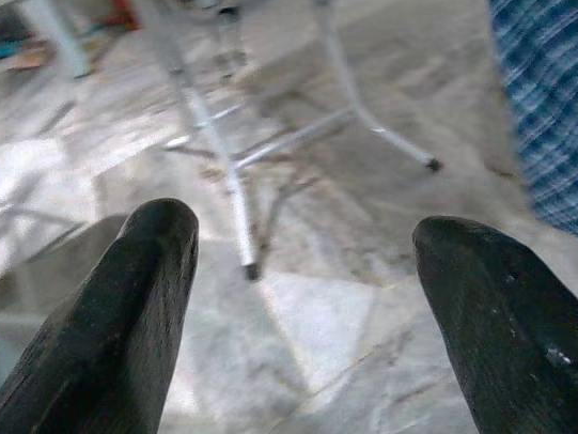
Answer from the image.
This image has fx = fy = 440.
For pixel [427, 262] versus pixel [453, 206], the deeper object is pixel [453, 206].
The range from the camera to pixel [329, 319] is 33 inches.
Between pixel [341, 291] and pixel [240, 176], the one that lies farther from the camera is pixel [240, 176].
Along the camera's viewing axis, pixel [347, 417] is 29 inches out.
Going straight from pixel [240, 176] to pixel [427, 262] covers 42 inches.
